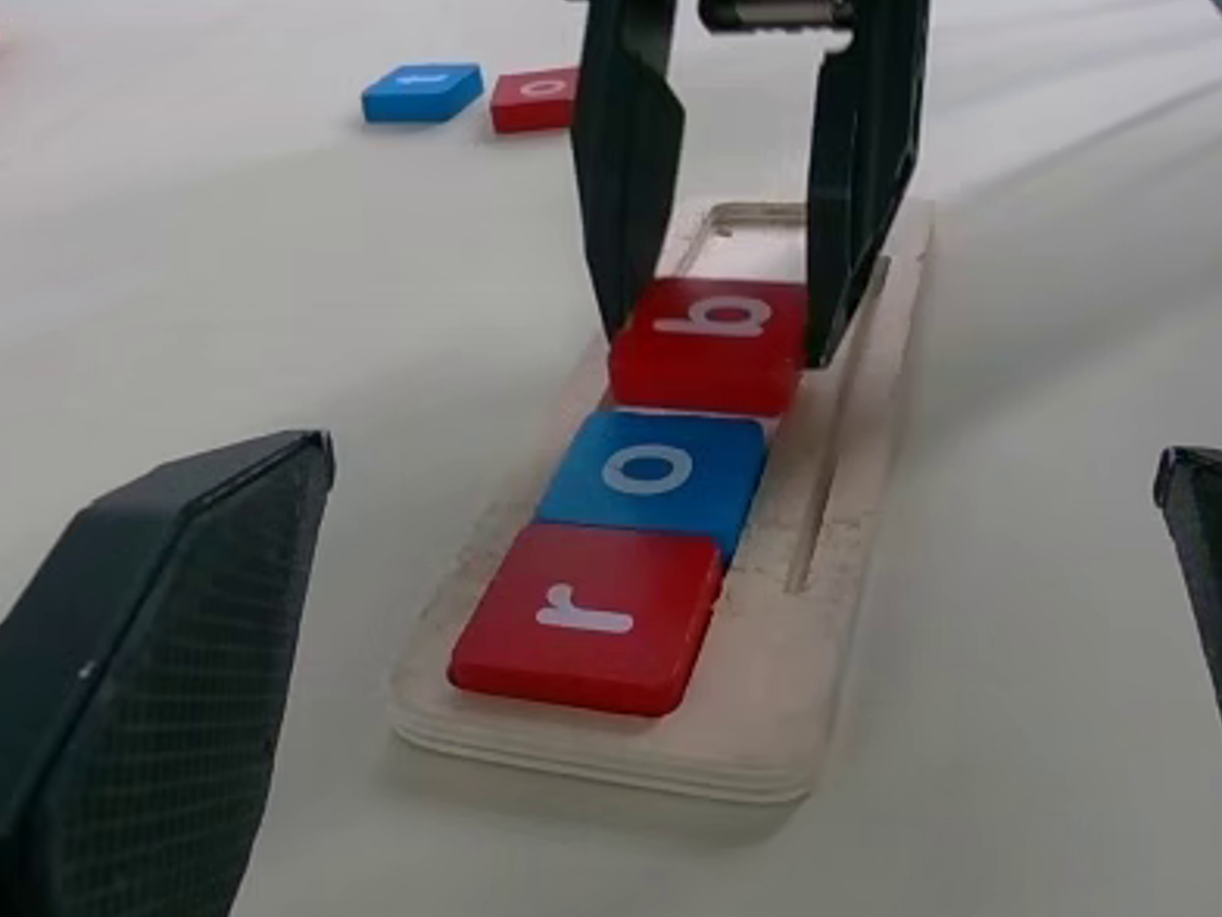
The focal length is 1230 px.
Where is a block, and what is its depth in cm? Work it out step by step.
Pixel: (706, 344)
Endpoints: (616, 341), (803, 351)
Span in the image = sqrt((803 - 616)^2 + (351 - 341)^2) = 187 px
Actual span ≈ 3.3 cm
Distance = focal length * actual span / span in the image = 1230 * 3.3 / 187 = 21.7 cm
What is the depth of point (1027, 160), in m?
0.31
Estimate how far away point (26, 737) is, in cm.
6.0
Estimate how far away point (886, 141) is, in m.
0.21
